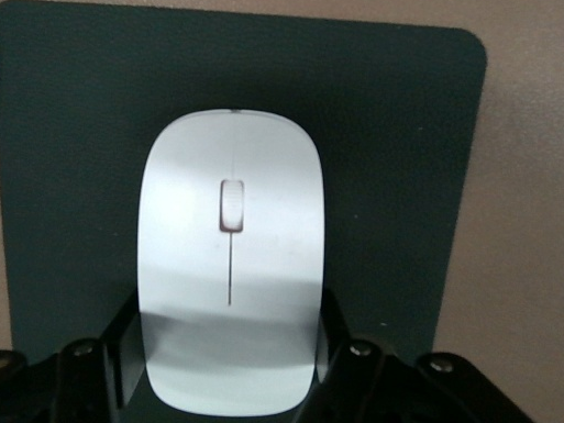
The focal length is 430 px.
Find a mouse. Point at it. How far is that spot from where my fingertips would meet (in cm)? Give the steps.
Where the fingertips would meet: at (232, 325), depth ≈ 16.4 cm
Mouse: at (230, 235), depth ≈ 13.7 cm
Forward = object depth - fingertip depth = 13.7 - 16.4 = -2.7 cm
Right of the fingertips ≈ 0.1 cm
Down from the fingertips ≈ -3.9 cm
Total distance = √(forward² + right² + down²) = √((-2.7)² + 0.1² + (-3.9)²) = 4.7 cm
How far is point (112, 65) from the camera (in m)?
0.141
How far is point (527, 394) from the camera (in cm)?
16.8
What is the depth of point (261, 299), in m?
0.141
